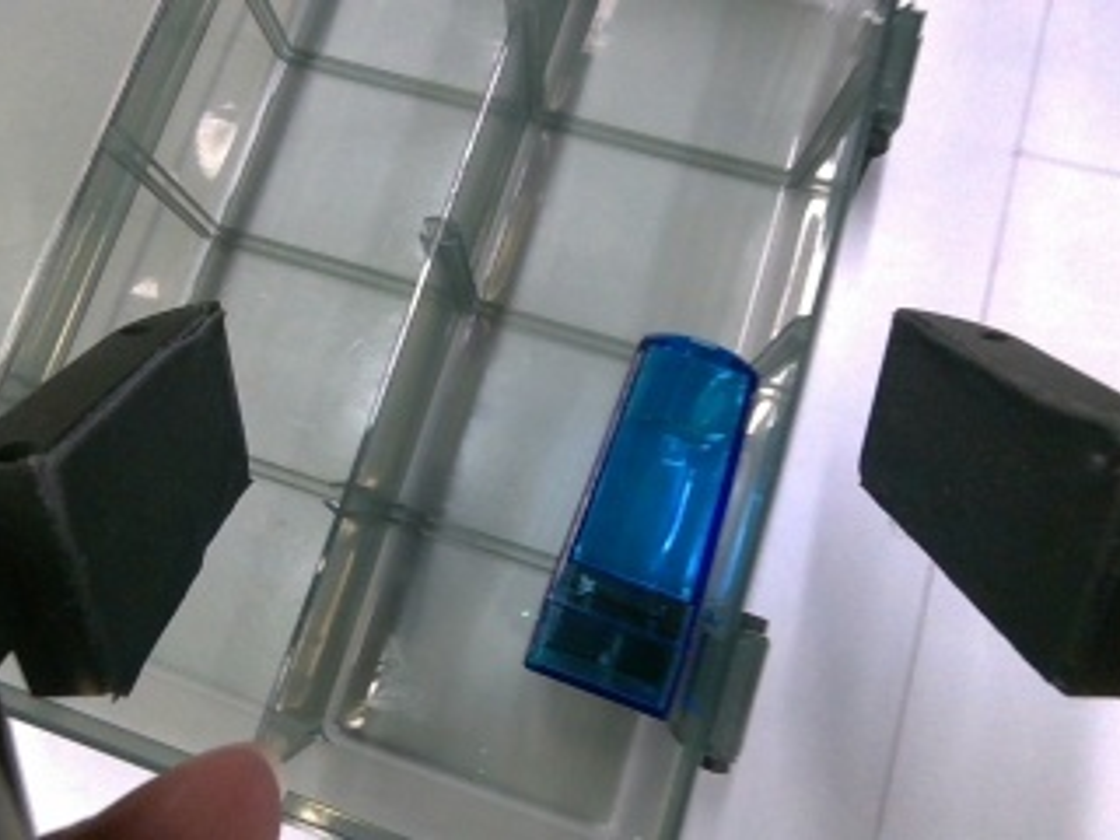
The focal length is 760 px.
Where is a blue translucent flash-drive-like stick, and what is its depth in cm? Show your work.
Pixel: (649, 526)
Edge pixels: (596, 693), (711, 347)
Size in the image = sqrt((711 - 596)**2 + (693 - 347)**2) = 365 px
Real size ~ 5.3 cm
Depth = focal length * real size / size in the image = 760 * 5.3 / 365 = 11.0 cm
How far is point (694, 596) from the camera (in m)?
0.107
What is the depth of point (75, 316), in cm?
17.2
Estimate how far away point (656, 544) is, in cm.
10.9
